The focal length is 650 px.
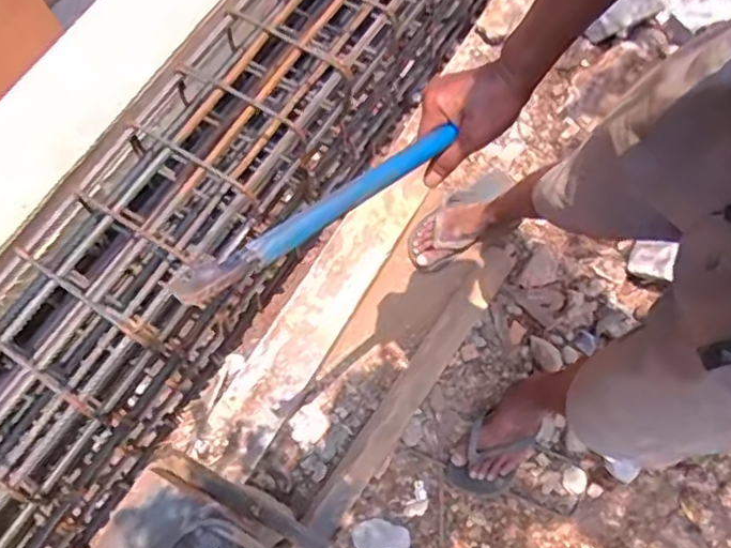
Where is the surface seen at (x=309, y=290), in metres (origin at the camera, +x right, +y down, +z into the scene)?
(-0.116, 0.035, 1.354)

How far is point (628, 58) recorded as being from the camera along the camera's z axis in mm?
1661

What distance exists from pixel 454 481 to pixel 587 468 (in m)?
0.264

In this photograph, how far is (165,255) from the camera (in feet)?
3.441

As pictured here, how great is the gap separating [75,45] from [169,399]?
64.0 cm

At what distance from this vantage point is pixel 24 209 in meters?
1.189

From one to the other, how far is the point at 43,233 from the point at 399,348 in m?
0.741

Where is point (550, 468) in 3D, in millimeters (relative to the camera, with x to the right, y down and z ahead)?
(371, 390, 1307)

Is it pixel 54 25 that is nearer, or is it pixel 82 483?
pixel 82 483

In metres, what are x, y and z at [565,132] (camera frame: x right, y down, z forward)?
(0.478, -0.338, 1.584)

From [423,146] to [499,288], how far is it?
838mm

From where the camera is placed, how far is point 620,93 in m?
1.623

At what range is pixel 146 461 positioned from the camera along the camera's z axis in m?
1.241

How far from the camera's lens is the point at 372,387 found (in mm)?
1374

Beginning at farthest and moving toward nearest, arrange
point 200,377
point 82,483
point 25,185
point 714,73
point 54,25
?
point 54,25 → point 200,377 → point 25,185 → point 82,483 → point 714,73

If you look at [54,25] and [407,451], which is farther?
[54,25]

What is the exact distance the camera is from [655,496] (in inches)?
48.82

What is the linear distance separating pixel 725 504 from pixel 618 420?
59.1 centimetres

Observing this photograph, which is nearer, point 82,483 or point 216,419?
point 82,483

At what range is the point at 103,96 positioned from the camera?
1170 millimetres

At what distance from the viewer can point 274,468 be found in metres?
1.314

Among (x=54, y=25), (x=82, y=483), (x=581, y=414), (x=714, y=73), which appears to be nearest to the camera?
(x=714, y=73)

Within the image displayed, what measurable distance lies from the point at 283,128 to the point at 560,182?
1.615ft
